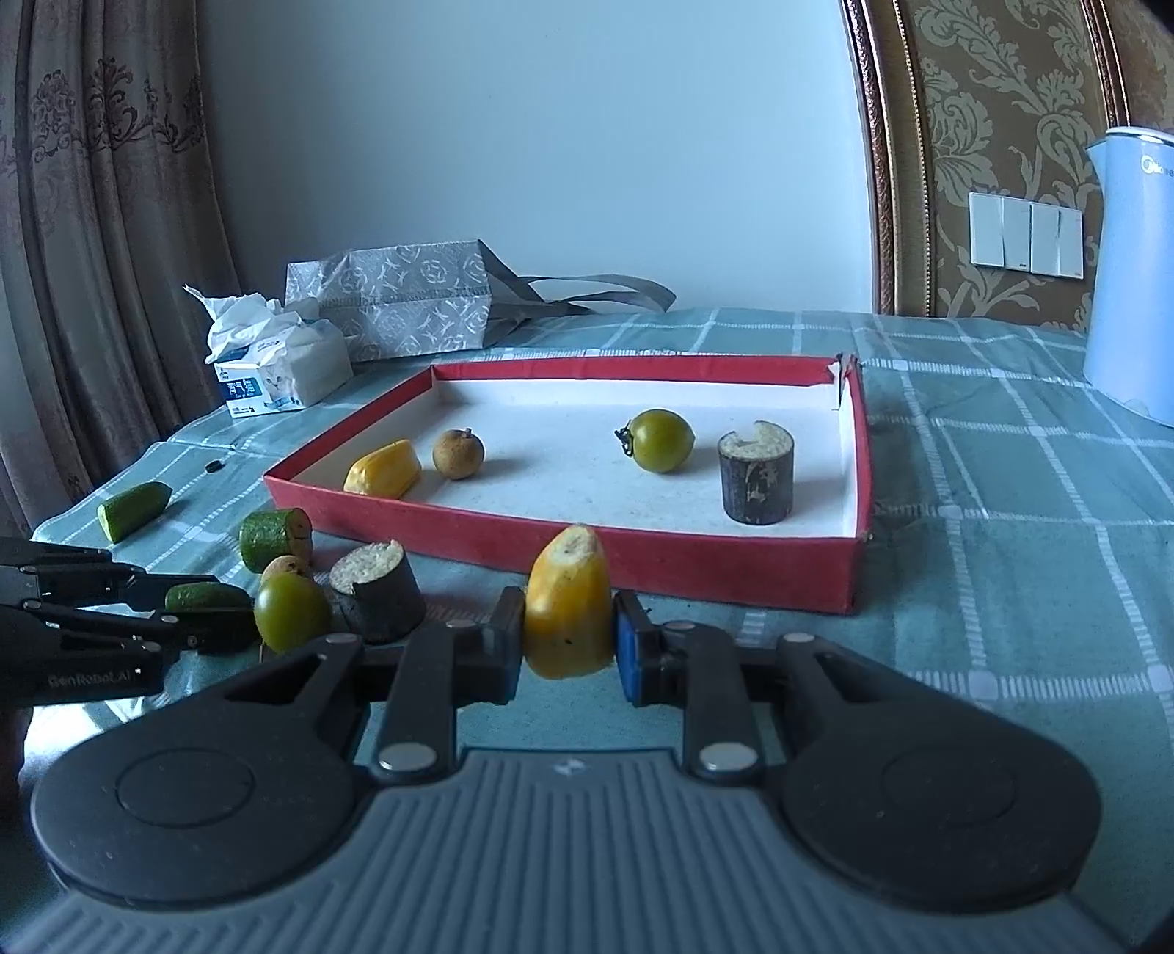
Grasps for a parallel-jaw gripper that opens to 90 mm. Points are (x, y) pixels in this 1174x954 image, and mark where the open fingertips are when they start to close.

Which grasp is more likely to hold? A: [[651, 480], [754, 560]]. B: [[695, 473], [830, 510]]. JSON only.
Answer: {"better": "B", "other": "slips"}

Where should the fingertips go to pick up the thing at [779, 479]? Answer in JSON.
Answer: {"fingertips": [[697, 492], [814, 495]]}

